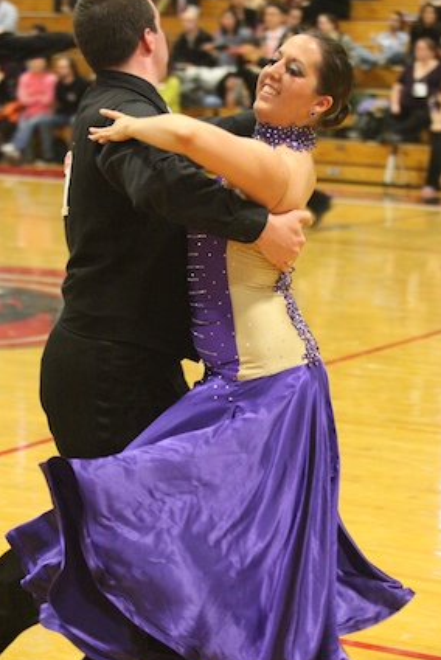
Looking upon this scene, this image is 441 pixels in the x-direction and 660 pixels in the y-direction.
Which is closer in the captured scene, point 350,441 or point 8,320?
point 350,441

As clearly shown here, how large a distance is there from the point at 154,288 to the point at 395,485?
92.4 inches

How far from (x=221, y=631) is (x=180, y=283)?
2.59ft

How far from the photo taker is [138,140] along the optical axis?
3.21m

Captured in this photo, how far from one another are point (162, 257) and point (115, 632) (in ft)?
2.69

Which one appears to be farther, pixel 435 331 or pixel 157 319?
pixel 435 331

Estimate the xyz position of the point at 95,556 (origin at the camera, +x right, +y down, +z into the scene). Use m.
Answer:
(-0.25, 0.46, 3.14)

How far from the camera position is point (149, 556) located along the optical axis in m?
3.14

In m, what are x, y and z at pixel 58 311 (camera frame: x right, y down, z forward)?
(-0.91, -0.10, 8.68)

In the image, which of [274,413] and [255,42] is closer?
[274,413]

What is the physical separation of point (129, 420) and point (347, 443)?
274 cm

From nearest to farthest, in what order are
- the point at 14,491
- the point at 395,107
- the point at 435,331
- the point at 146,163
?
the point at 146,163, the point at 14,491, the point at 435,331, the point at 395,107

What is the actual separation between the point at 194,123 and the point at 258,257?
38 cm

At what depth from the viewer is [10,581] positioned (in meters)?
3.51

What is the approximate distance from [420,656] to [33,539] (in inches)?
47.4

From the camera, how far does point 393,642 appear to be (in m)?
4.09

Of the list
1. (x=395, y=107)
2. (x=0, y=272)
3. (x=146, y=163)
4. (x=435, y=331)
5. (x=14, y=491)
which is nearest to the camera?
(x=146, y=163)

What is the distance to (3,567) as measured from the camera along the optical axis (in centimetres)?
352

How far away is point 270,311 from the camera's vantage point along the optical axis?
3381mm

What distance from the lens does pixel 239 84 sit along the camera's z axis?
1583 cm

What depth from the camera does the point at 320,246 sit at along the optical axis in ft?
37.2

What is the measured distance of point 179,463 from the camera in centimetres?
323

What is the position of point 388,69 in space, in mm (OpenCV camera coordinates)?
(1741, -2694, 16145)
